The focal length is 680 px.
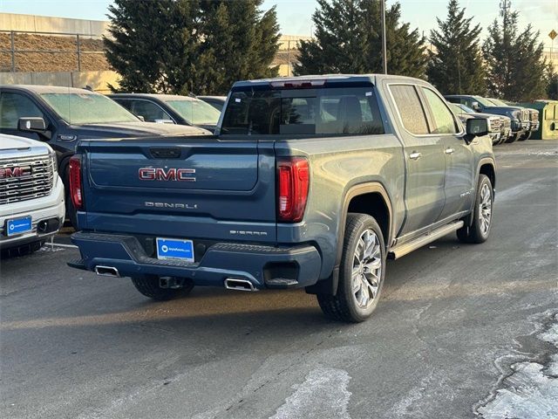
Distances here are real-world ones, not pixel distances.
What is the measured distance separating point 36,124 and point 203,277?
5086 millimetres

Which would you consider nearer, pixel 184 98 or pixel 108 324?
pixel 108 324

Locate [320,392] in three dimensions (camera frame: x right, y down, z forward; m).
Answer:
(0.24, 1.07, 3.97)

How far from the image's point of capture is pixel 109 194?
196 inches

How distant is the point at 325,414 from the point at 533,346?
1732 mm

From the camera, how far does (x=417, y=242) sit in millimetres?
6191

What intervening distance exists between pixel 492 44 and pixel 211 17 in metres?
28.5

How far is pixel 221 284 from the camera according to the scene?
4.59 m

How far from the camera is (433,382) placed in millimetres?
4070

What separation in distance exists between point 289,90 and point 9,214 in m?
3.05

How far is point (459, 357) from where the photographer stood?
445 centimetres

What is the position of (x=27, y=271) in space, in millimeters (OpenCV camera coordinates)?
(-2686, 656, 7258)

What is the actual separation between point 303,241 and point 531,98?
46124mm

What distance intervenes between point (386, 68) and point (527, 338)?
30961 millimetres

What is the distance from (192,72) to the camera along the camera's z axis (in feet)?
82.4

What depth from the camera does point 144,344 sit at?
4879mm

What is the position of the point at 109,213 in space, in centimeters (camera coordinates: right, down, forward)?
(-125, 3, 500)

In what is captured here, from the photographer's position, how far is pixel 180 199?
4676 mm

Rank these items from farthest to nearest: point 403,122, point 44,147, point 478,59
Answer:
point 478,59
point 44,147
point 403,122

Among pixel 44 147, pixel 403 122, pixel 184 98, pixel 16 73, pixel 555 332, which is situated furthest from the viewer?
pixel 16 73

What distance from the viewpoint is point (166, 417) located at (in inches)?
146

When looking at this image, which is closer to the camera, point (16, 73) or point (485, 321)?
point (485, 321)
